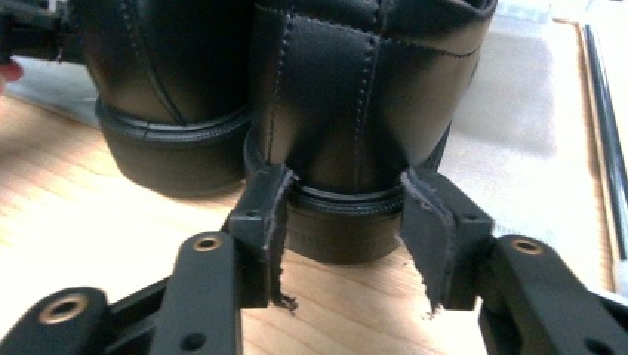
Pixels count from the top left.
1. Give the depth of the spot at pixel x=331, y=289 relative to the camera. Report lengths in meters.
0.138 m
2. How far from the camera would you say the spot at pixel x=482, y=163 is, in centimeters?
17.6 cm
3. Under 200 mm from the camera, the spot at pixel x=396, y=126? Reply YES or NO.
YES
